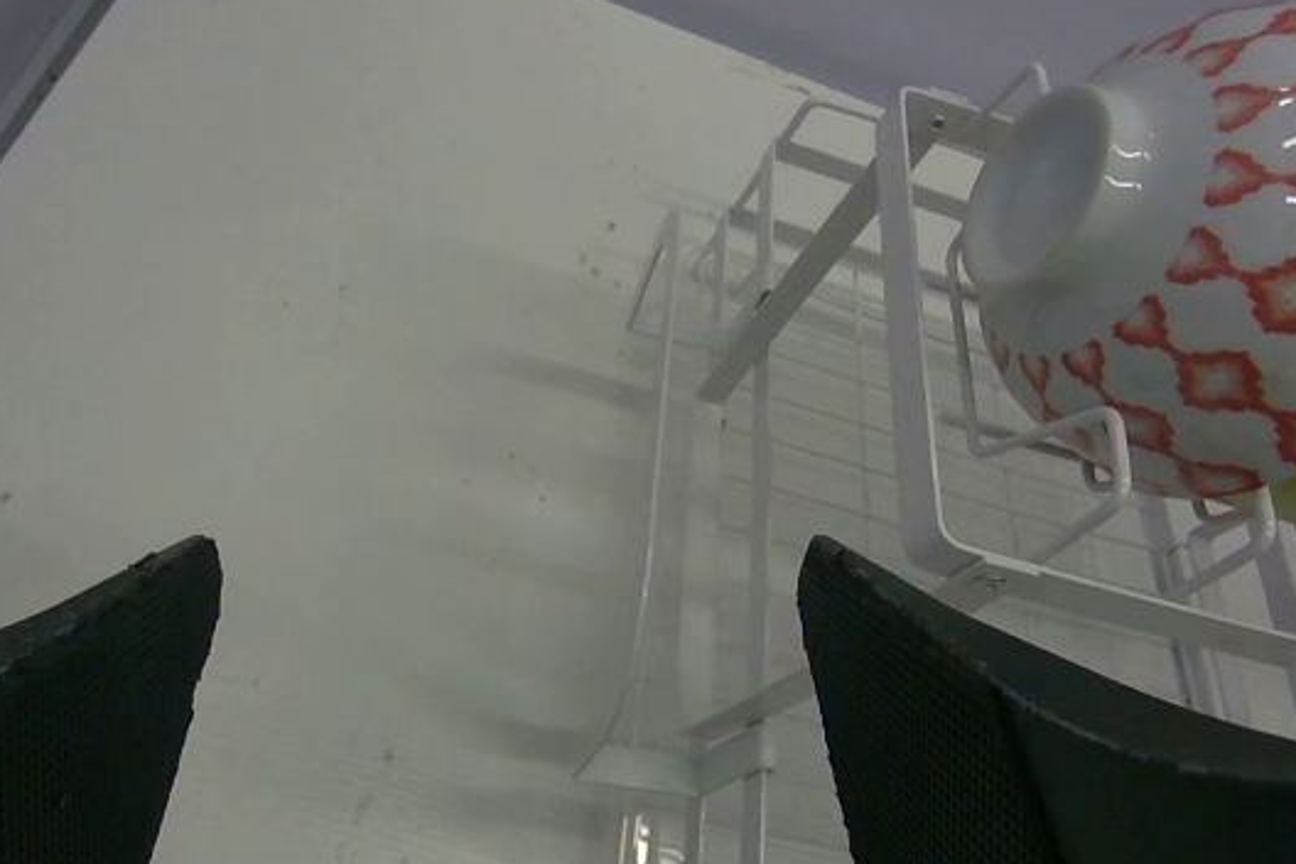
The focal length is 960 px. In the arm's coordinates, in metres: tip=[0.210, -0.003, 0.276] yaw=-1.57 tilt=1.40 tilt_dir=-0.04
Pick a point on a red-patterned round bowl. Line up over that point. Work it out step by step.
Red-patterned round bowl: at (1142, 219)
Where the gripper would land: (343, 861)
Error right in the picture ≈ 0.129 m
Error up in the picture ≈ 0.088 m
Picture right, in the arm's axes = (cos(yaw), sin(yaw)) = (cos(-1.57), sin(-1.57)) = (0.001, -1.000)
Picture up, in the arm's axes = (-sin(yaw), cos(yaw)) = (1.000, 0.001)
Move = error right × picture right + error up × picture up = 0.129 × (0.001, -1.000) + 0.088 × (1.000, 0.001) = (0.088, -0.129) m
Target = tip + move = (0.210, -0.003) + (0.088, -0.129) = (0.298, -0.132) m
Distance to move = √(0.088² + (-0.129)²) = 0.156 m
Already lined up (within 0.02 m)? 0.156 ≥ 0.02, so no
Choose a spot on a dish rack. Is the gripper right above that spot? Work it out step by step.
Dish rack: at (833, 401)
Where the gripper would land: (343, 861)
Error right in the picture ≈ 0.249 m
Error up in the picture ≈ 0.253 m
Picture right, in the arm's axes = (cos(yaw), sin(yaw)) = (cos(-1.57), sin(-1.57)) = (0.001, -1.000)
Picture up, in the arm's axes = (-sin(yaw), cos(yaw)) = (1.000, 0.001)
Move = error right × picture right + error up × picture up = 0.249 × (0.001, -1.000) + 0.253 × (1.000, 0.001) = (0.253, -0.249) m
Target = tip + move = (0.210, -0.003) + (0.253, -0.249) = (0.463, -0.252) m
Distance to move = √(0.253² + (-0.249)²) = 0.355 m
Lined up (within 0.02 m)? 0.355 ≥ 0.02, so no
